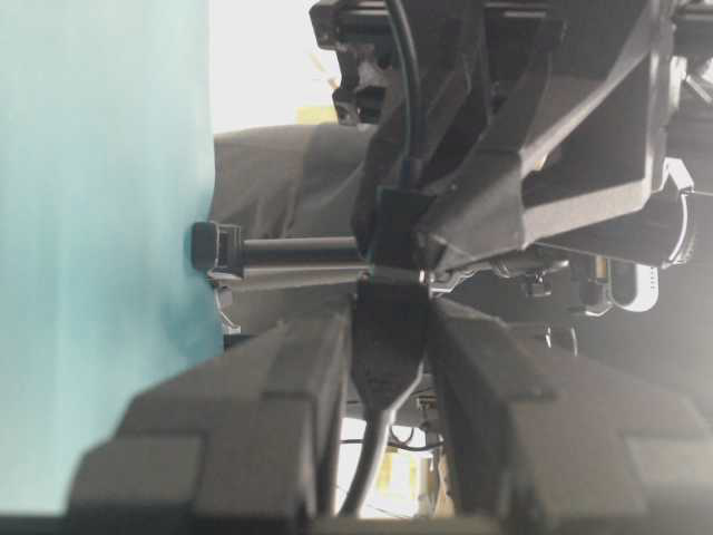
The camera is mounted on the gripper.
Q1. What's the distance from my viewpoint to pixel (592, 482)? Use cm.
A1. Close to 6.9 cm.

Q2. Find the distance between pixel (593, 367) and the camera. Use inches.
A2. Maybe 3.7 in.

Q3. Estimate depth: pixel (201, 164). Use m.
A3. I'd estimate 0.527 m.

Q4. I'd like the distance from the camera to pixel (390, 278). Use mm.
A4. Around 157 mm.

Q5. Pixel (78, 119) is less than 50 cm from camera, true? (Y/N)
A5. Y

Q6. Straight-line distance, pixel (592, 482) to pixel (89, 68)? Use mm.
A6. Roughly 370 mm in a straight line.

